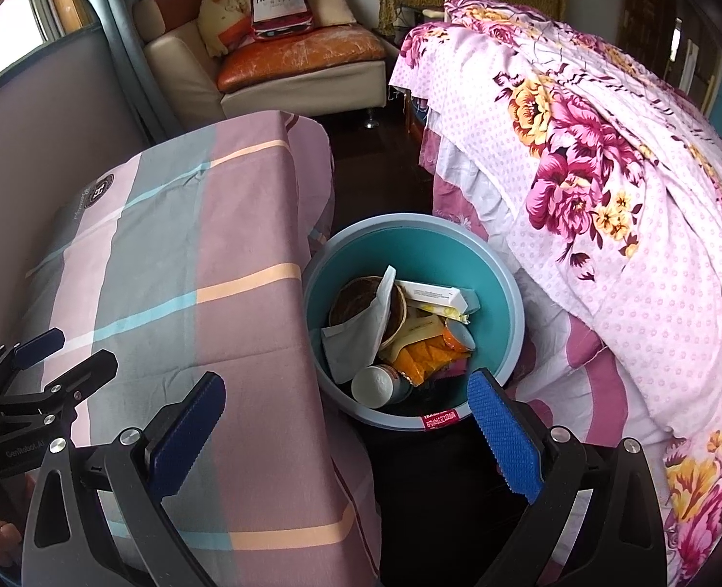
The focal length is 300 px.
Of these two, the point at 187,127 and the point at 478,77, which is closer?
the point at 478,77

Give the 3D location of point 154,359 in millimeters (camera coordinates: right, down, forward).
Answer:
(-184, 60, 215)

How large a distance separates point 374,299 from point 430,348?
0.299ft

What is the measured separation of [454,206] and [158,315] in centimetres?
55.5

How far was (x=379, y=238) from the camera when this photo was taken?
1.155ft

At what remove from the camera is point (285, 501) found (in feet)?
0.54

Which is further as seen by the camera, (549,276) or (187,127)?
(187,127)

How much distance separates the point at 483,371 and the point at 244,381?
0.17m

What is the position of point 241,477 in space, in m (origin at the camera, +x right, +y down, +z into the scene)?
(-0.083, 0.133, 0.171)

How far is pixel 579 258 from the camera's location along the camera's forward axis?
9.90 inches

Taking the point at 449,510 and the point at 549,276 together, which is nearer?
the point at 549,276

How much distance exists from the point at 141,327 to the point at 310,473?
209 millimetres

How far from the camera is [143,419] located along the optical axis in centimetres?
18.9

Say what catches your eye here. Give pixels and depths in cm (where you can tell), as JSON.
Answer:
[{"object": "white box", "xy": [434, 295], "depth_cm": 33.9}, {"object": "table cloth", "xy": [182, 278], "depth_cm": 25.2}, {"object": "sofa", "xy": [293, 55], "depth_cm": 81.2}, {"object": "grey pouch", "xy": [356, 337], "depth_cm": 33.6}, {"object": "brown bowl", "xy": [351, 298], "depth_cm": 38.8}, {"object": "floral cover", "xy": [593, 172]}]

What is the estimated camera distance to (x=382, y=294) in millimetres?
346

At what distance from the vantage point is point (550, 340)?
35.4cm

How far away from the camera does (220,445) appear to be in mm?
182

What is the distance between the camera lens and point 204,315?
0.23 metres
